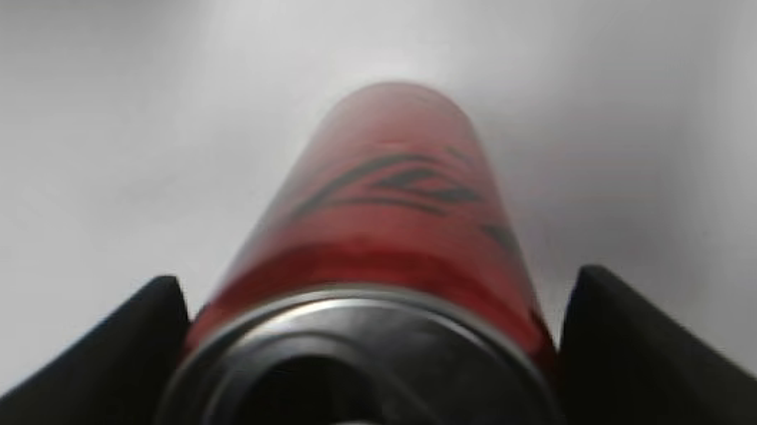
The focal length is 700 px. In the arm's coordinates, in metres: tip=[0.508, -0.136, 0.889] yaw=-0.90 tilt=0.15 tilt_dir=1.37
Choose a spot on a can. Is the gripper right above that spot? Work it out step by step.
Can: at (361, 398)
Where the gripper would land: (378, 330)
Error right in the picture ≈ 0.002 m
Error up in the picture ≈ 0.010 m, ignoring height (the point only appears below the landing spot because of the viewpoint)
Picture right, in the arm's axes = (cos(yaw), sin(yaw)) = (cos(-0.90), sin(-0.90)) = (0.622, -0.783)
Picture up, in the arm's axes = (-sin(yaw), cos(yaw)) = (0.783, 0.622)
Move = error right × picture right + error up × picture up = 0.002 × (0.622, -0.783) + 0.010 × (0.783, 0.622) = (0.009, 0.005) m
Target = tip + move = (0.508, -0.136) + (0.009, 0.005) = (0.517, -0.131) m
Distance to move = √(0.009² + 0.005²) = 0.010 m
Lined up (within 0.02 m)? 0.010 < 0.02, so yes
